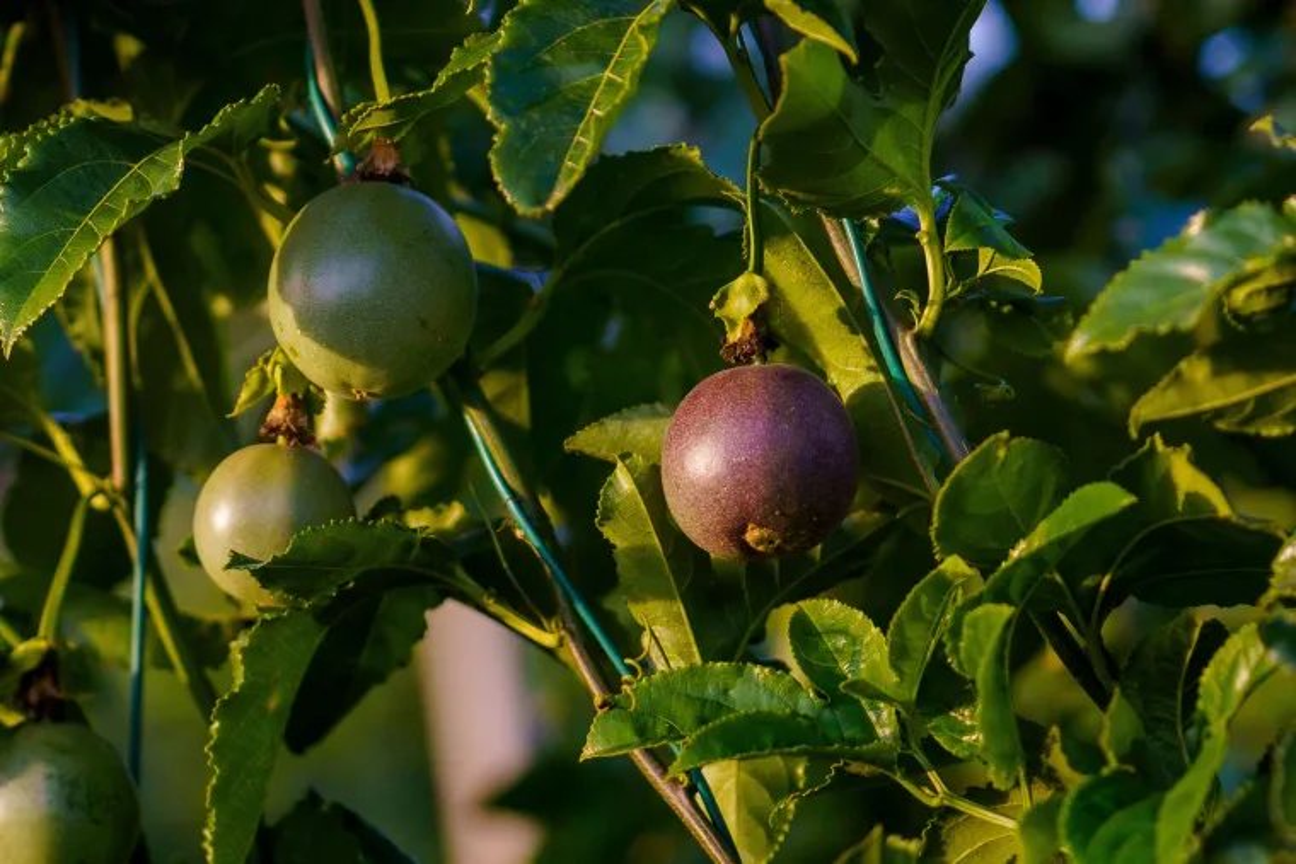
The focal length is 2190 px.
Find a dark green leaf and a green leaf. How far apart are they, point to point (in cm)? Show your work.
Dark green leaf: pixel (350, 559), depth ≈ 55.2 cm
Green leaf: pixel (834, 350), depth ≈ 56.1 cm
Offset in the image plane ≈ 13.4 cm
Depth offset = 56.1 - 55.2 = 0.9 cm
Straight-line distance = sqrt(offset in the image plane^2 + depth offset^2) = sqrt(13.4^2 + 0.9^2) = 13.4 cm
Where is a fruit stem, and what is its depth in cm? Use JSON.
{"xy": [63, 573], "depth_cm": 63.7}
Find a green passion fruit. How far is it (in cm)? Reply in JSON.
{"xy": [372, 290], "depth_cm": 54.4}
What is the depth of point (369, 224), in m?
0.55
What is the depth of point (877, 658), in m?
0.50
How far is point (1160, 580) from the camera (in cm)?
50.8
